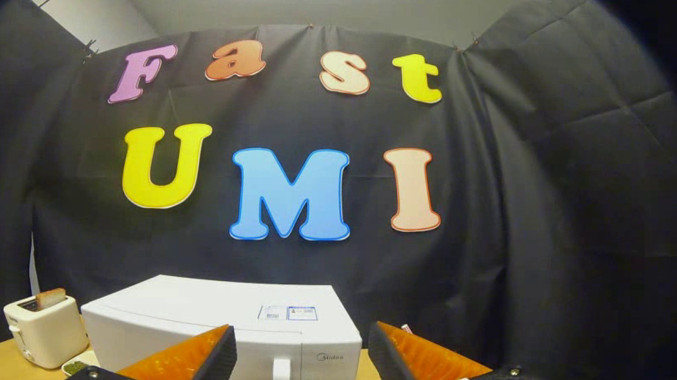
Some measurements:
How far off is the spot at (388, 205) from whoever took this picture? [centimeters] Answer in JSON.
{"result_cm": 79.0}
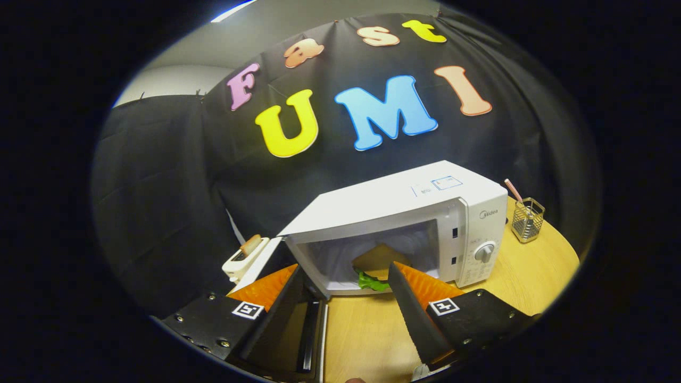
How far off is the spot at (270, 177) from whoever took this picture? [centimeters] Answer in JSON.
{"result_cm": 75.2}
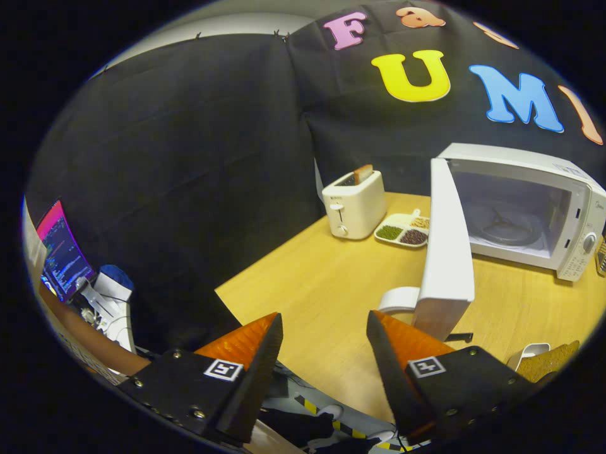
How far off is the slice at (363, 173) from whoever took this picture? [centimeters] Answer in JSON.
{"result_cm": 55.3}
